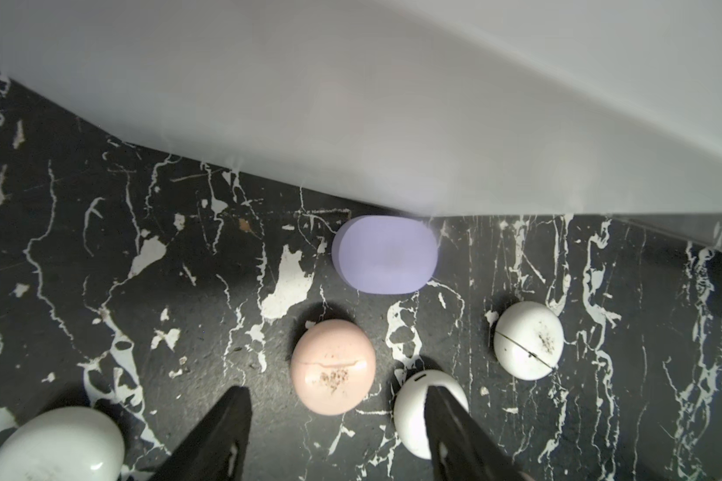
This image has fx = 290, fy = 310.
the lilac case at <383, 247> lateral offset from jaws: right: 0.9 in
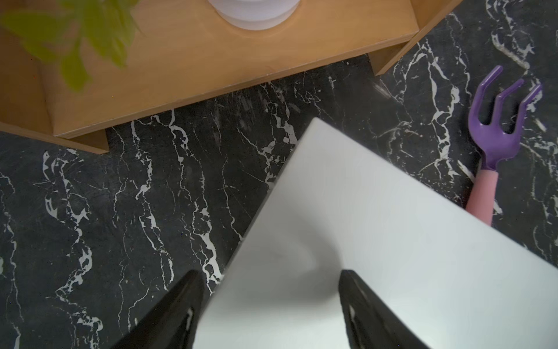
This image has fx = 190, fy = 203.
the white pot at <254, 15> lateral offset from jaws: left: 0.6 in
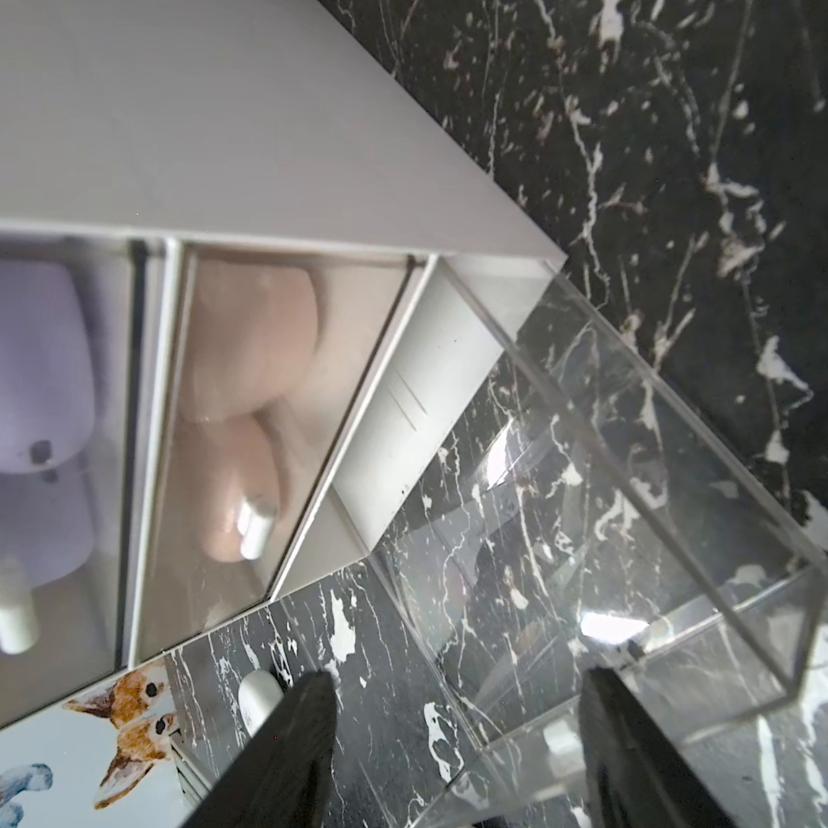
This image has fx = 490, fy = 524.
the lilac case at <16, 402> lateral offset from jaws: left: 2.8 in
